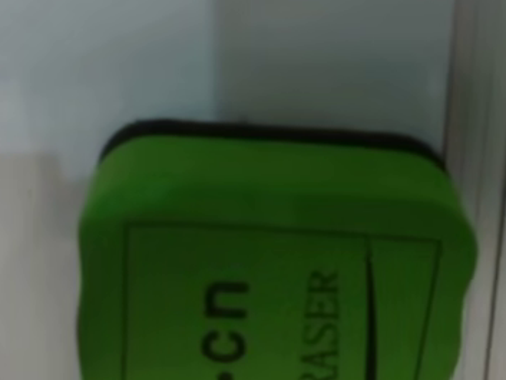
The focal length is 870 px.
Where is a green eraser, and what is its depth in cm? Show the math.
Location: (278, 274)
Edges: (80, 304), (462, 304)
Apparent size = 462 − 80 = 382 px
Physical size ≈ 5.7 cm
Distance = focal length × physical size / apparent size = 870 × 5.7 / 382 = 13.0 cm
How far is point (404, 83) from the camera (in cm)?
14.1
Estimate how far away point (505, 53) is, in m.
0.14
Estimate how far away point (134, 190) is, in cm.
12.3
